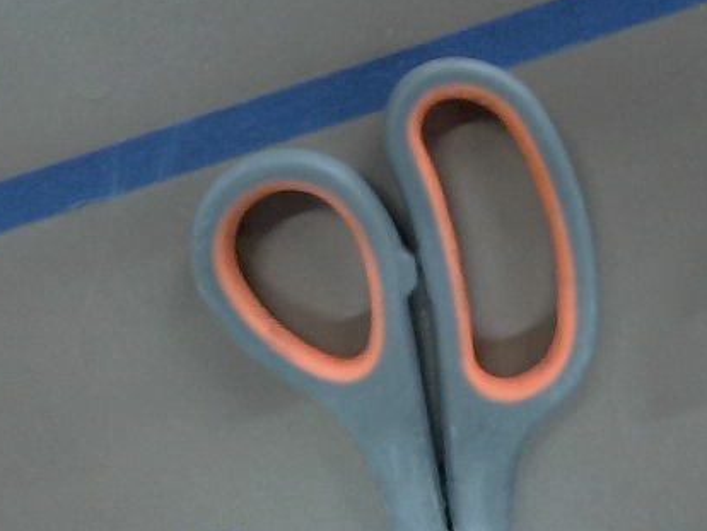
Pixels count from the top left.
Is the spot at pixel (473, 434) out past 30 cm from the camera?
no
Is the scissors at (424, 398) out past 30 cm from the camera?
no
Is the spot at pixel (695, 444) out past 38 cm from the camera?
no
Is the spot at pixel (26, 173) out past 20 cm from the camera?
no
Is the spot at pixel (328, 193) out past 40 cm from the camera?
no
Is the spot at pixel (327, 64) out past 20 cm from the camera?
no
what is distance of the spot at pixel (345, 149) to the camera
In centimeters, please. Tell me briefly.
Depth: 16.3 cm.
